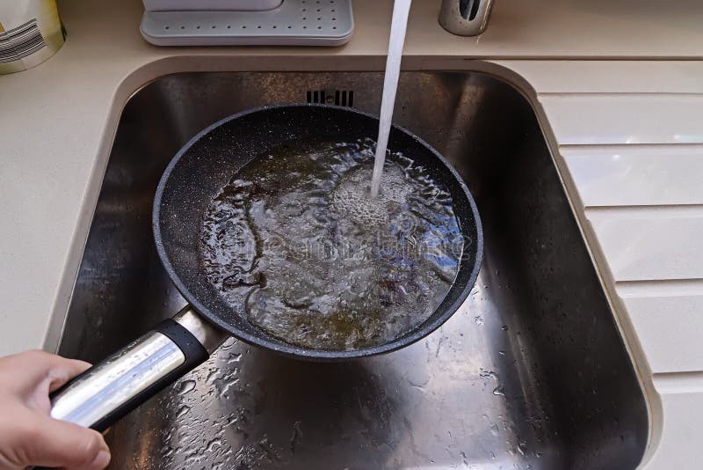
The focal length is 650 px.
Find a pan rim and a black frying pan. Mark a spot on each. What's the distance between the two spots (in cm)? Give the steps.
Pan rim: at (294, 348), depth ≈ 51.6 cm
Black frying pan: at (192, 281), depth ≈ 56.9 cm
Gap across the image ≈ 10.7 cm
Depth gap = 56.9 - 51.6 = 5.3 cm
Straight-line distance = sqrt(gap across the image^2 + depth gap^2) = sqrt(10.7^2 + 5.3^2) = 11.9 cm
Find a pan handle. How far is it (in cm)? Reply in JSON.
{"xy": [136, 372], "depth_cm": 46.3}
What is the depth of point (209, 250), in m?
0.616
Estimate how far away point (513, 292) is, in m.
0.747
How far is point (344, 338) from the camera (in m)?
0.566
